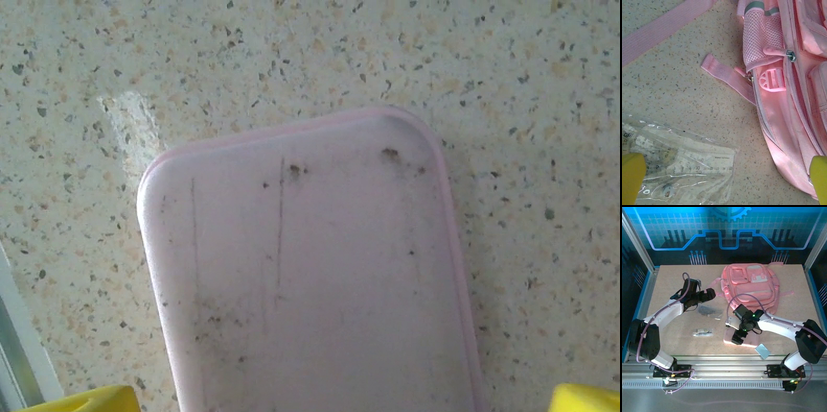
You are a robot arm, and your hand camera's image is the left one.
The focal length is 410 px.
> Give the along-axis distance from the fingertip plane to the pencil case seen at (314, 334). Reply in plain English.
The remaining forward travel before the fingers are even with the pencil case seen at (314, 334) is 2.9 centimeters.
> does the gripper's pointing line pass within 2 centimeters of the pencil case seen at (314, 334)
Yes.
